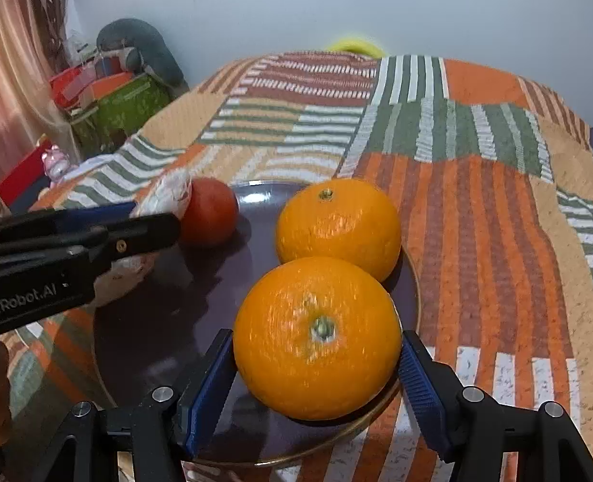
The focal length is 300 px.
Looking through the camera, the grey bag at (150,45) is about 110 cm away.
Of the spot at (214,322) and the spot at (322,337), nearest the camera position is the spot at (322,337).
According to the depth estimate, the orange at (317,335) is 9 cm from the camera.
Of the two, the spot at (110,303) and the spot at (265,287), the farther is the spot at (110,303).
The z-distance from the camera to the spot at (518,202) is 19 cm.
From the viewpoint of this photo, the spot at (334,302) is 9 cm away.
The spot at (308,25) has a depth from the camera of 98 cm.
